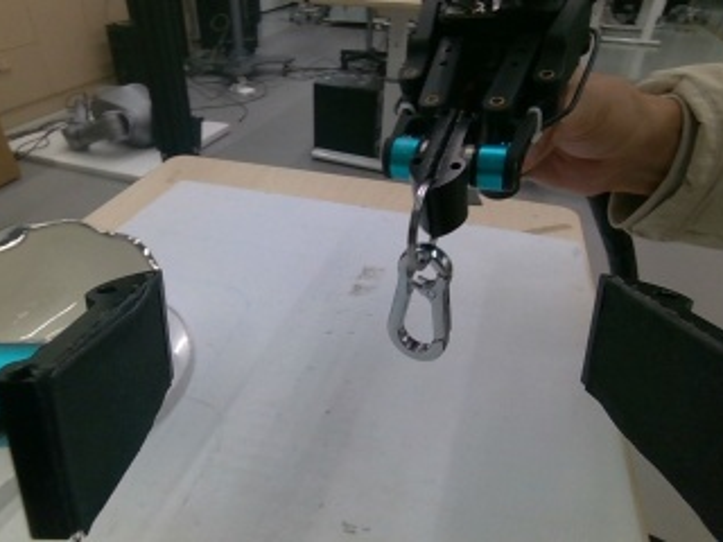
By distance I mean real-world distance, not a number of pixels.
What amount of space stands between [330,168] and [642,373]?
2.17m

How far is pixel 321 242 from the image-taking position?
1.740 feet

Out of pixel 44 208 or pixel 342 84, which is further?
pixel 342 84

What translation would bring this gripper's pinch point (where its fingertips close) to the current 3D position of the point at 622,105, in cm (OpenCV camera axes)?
(12.1, -8.5, 12.8)

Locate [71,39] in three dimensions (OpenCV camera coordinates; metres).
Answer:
(-1.640, -1.310, 2.626)

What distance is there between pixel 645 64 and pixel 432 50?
4.03 metres

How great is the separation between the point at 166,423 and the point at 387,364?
0.557 ft

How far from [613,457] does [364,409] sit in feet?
0.55

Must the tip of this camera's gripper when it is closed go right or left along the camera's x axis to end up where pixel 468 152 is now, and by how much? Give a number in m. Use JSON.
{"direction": "right", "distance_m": 0.034}

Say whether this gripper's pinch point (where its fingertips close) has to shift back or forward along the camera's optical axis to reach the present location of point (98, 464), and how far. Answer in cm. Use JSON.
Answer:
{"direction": "back", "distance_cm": 4.8}

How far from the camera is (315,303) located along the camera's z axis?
0.45m

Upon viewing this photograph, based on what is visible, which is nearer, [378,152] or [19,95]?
[378,152]

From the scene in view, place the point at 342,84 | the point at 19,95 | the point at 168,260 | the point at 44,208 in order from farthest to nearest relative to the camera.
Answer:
the point at 19,95 → the point at 342,84 → the point at 44,208 → the point at 168,260

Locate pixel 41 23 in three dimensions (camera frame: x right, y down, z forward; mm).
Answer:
(-1689, -1310, 2443)

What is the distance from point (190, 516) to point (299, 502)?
0.211ft

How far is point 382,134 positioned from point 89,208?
1.23 meters

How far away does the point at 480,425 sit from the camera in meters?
0.35

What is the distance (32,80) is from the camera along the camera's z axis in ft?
8.05

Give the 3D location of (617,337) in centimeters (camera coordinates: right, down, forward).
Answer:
(4.6, 1.2, 9.1)

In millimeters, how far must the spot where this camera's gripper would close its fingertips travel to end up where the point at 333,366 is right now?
281

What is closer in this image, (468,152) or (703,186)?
(468,152)

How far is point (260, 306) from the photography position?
0.44 meters

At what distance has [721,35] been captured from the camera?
14.232 ft

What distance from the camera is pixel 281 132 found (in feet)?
8.28

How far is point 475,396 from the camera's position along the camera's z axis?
14.61 inches

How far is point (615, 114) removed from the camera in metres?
0.24

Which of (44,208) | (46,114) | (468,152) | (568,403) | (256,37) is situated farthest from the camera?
(256,37)
